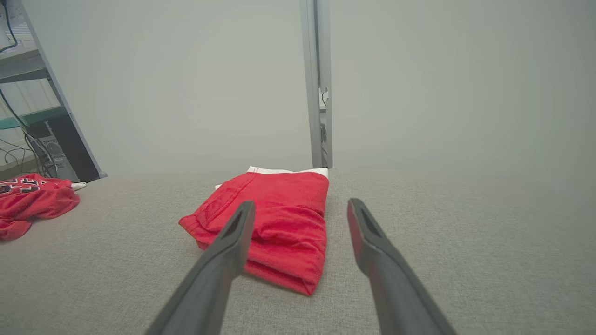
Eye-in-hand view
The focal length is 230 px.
<question>Compute the depth of point column 150, row 58 in camera coordinates. (in cm) Answer in JSON.</question>
<answer>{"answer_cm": 72.9}</answer>
<question>Compute the depth of point column 550, row 236 in camera coordinates. (in cm) Answer in JSON.</question>
<answer>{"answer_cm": 24.8}</answer>
<question>Compute the depth of point column 457, row 259 in camera coordinates. (in cm) Answer in JSON.</question>
<answer>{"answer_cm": 23.4}</answer>
